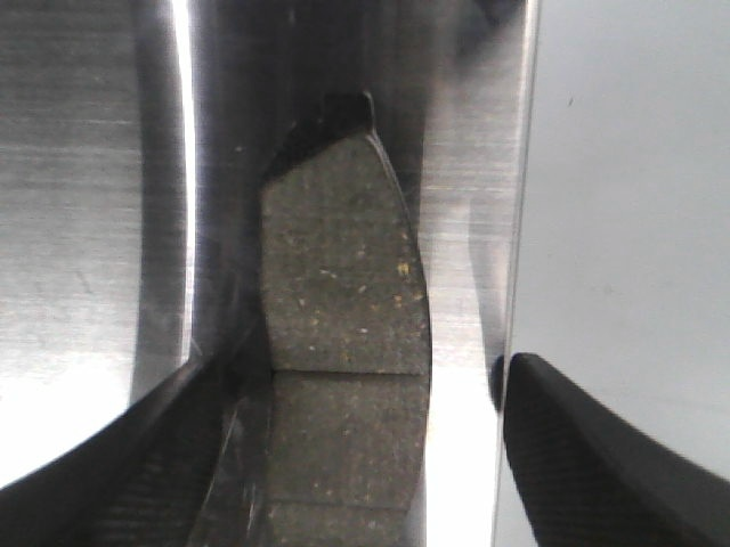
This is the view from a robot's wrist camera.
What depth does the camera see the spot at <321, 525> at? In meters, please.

around 0.123 m

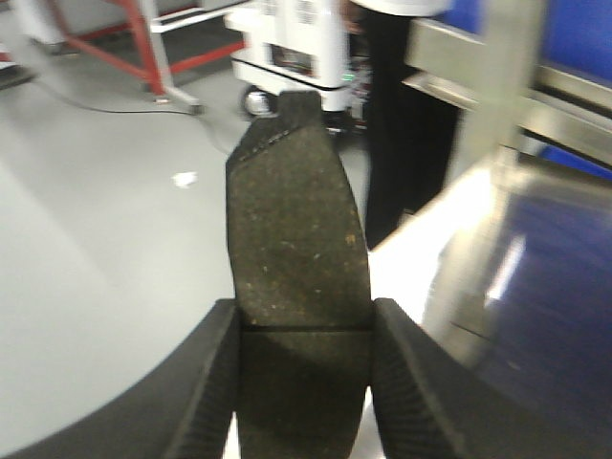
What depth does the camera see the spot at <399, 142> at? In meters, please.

around 1.287 m

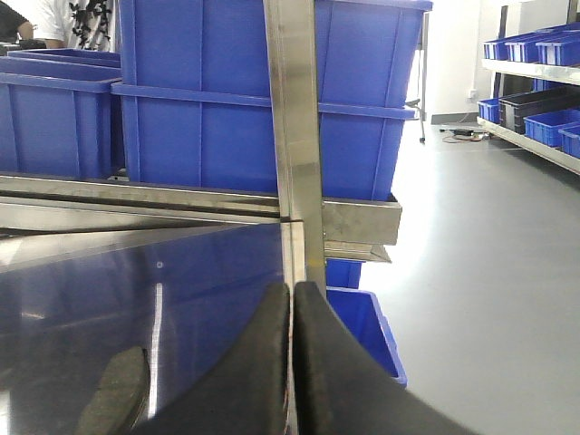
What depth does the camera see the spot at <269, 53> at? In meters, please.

around 0.579 m

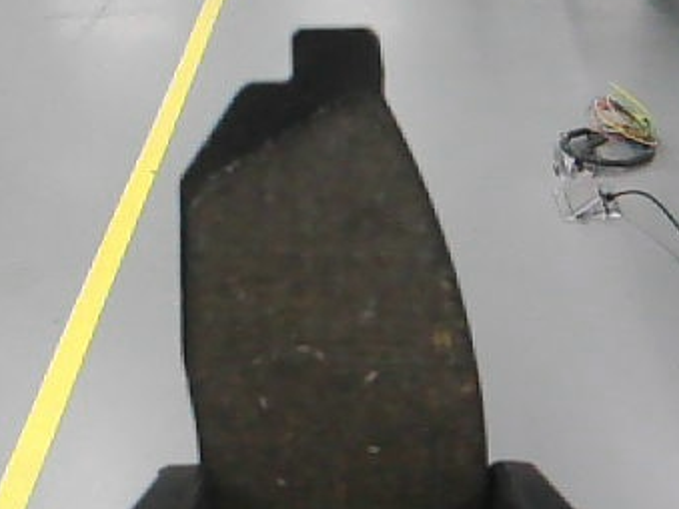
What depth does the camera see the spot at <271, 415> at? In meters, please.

around 0.118 m

